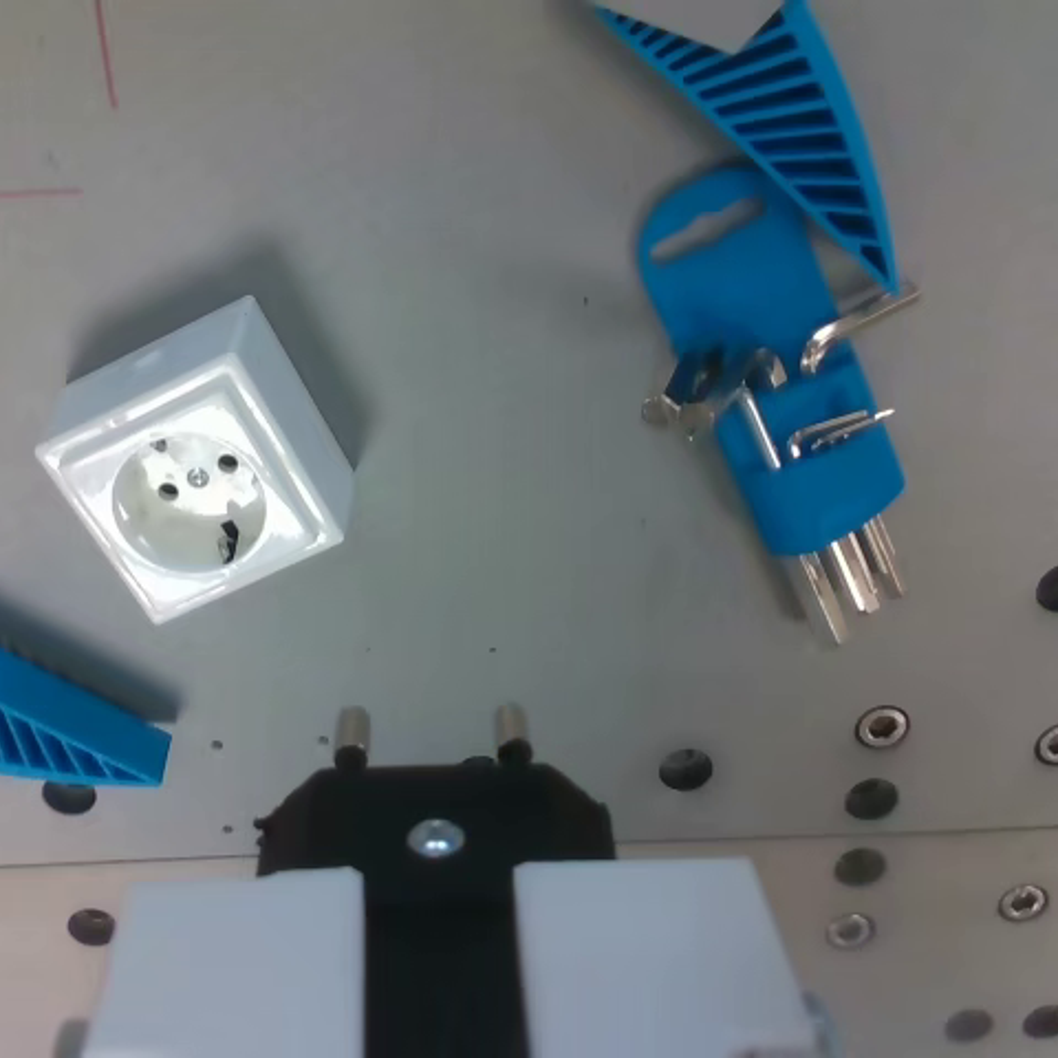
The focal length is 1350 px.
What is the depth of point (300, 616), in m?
0.429
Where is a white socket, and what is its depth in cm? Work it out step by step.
Pixel: (192, 452)
Opposite edges: (83, 523), (314, 408)
Size in pixels = √((314 − 83)² + (523 − 408)²) = 258 px
Physical size ≈ 7.1 cm
Depth = focal length × physical size ÷ size in pixels = 1350 × 7.1 ÷ 258 = 37.2 cm
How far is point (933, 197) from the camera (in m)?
0.366
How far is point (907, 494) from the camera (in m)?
0.409
